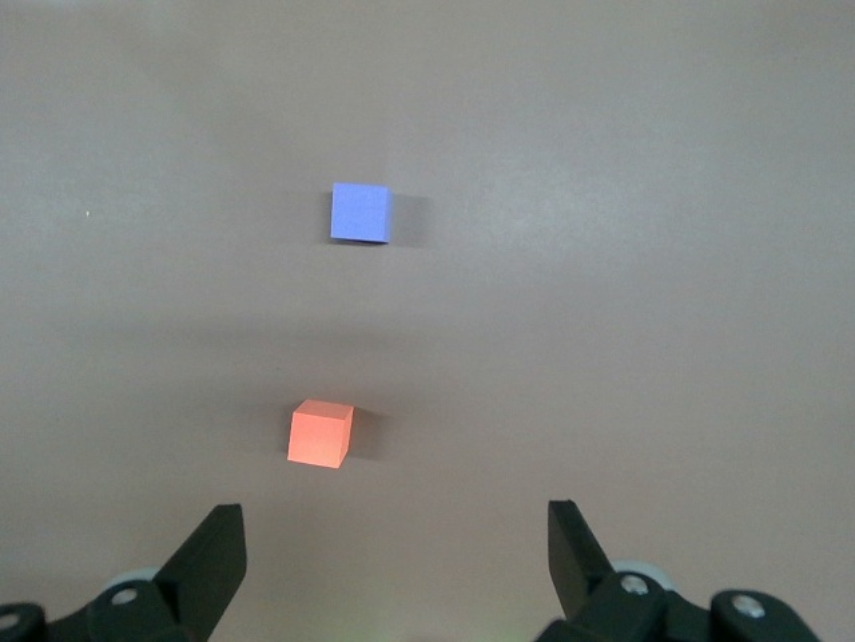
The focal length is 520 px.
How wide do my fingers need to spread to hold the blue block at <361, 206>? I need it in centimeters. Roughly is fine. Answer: 7 cm.
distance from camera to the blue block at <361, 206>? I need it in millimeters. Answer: 574 mm.
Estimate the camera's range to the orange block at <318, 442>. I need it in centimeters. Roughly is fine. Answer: 61 cm.
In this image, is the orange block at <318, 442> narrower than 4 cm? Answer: No.
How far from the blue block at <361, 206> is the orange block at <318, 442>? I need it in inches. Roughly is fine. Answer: 11 in.
